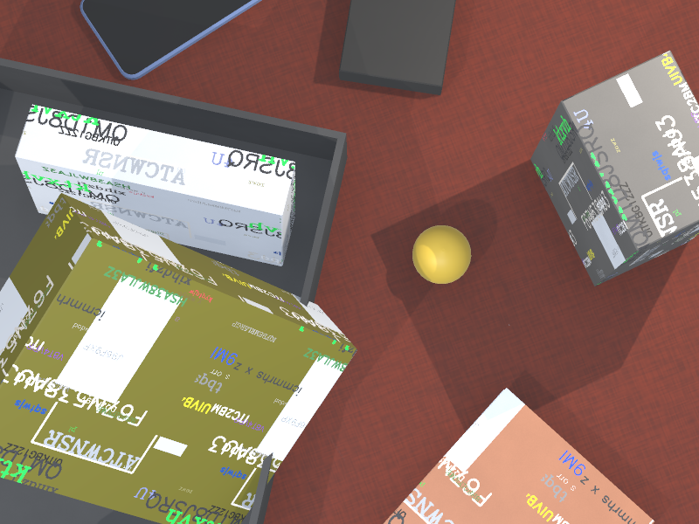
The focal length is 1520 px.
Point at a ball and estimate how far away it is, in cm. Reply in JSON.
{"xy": [441, 254], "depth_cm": 100.9}
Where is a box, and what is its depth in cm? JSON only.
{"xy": [625, 167], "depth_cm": 89.2}
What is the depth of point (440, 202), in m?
1.05
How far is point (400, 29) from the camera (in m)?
1.05
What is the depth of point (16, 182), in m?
1.05
